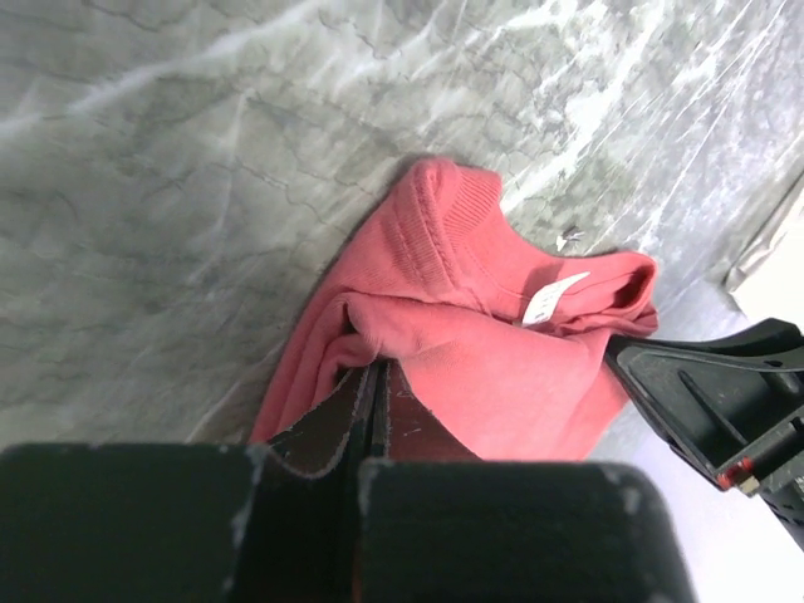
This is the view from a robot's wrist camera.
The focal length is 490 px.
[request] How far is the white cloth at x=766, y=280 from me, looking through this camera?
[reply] The range from the camera to the white cloth at x=766, y=280 is 48.2 centimeters.
